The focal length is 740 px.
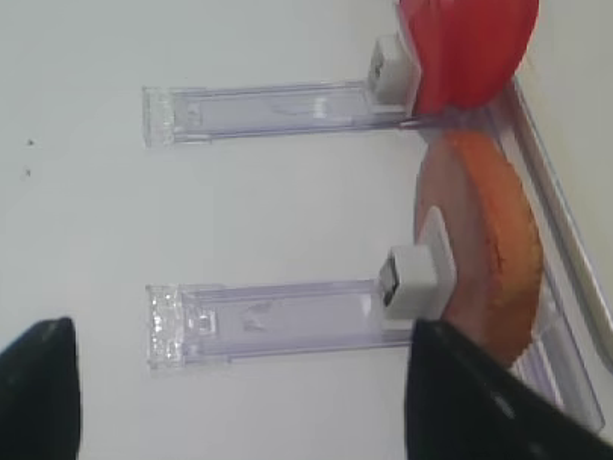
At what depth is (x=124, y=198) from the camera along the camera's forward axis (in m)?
0.377

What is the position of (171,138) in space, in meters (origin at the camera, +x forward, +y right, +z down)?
(0.400, -0.074, -0.050)

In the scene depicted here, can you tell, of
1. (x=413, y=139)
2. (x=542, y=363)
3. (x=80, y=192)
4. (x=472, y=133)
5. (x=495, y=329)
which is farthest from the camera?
(x=413, y=139)

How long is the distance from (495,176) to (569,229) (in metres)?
0.117

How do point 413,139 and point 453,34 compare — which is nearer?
point 453,34

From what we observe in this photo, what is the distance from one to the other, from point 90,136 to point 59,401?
12.27 inches

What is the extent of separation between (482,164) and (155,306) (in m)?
0.163

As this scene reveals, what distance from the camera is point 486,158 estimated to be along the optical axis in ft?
0.930

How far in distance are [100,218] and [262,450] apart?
140mm

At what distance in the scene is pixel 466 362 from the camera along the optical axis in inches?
4.08

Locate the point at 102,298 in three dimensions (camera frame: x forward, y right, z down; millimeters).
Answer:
(347, -97, 33)

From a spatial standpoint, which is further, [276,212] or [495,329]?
[276,212]

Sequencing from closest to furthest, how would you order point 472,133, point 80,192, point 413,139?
point 472,133, point 80,192, point 413,139

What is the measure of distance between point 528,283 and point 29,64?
0.307 meters

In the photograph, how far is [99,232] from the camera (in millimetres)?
366

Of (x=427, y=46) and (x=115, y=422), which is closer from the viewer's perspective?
(x=115, y=422)

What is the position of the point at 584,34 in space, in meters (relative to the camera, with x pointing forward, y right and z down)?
(0.466, 0.169, -0.120)

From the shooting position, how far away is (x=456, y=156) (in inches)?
11.45

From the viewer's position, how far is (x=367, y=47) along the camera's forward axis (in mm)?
448

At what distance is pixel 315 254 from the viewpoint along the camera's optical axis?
36.9 centimetres

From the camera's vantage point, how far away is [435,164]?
0.313 meters

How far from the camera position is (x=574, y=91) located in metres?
0.441

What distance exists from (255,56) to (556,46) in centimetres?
18.2
